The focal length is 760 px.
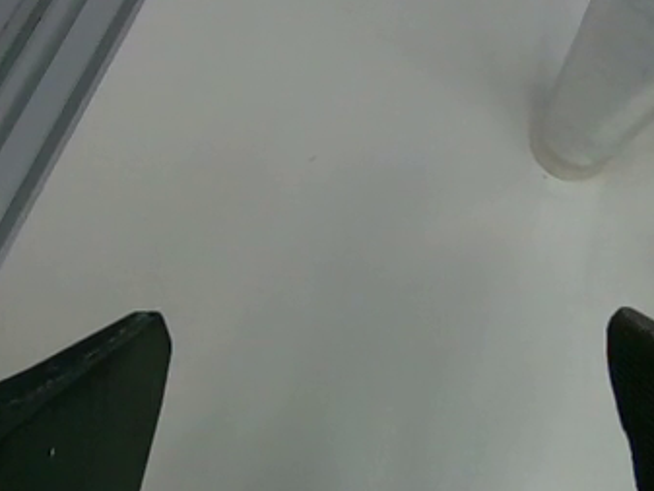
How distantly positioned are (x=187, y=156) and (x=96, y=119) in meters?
0.060

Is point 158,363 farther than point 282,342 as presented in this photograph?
No

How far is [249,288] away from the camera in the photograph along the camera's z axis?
0.423 m

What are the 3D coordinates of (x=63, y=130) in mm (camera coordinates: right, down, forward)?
(-156, -68, 457)

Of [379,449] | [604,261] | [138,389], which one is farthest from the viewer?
[604,261]

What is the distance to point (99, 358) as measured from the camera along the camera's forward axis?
120 mm

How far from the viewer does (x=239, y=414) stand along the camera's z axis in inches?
15.86

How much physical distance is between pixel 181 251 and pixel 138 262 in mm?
24

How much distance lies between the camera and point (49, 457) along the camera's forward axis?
102 millimetres

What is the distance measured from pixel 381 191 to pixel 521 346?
0.389 feet

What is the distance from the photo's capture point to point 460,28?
1.558ft

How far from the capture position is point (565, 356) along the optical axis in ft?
1.348

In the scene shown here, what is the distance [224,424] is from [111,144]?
6.89 inches

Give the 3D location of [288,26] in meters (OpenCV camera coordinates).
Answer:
(-0.024, -0.137, 0.475)

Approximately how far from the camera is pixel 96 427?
0.117 metres

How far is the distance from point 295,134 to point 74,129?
0.130 m

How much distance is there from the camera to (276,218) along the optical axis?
0.436 meters

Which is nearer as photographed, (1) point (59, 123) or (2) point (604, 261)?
(2) point (604, 261)

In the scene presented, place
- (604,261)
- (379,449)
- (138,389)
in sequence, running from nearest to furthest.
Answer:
(138,389) → (379,449) → (604,261)

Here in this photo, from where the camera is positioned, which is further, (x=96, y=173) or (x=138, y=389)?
(x=96, y=173)

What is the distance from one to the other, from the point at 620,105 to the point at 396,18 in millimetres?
169

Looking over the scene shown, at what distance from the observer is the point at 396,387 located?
1.333 ft

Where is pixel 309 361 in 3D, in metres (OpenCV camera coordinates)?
(-0.009, 0.063, 0.411)
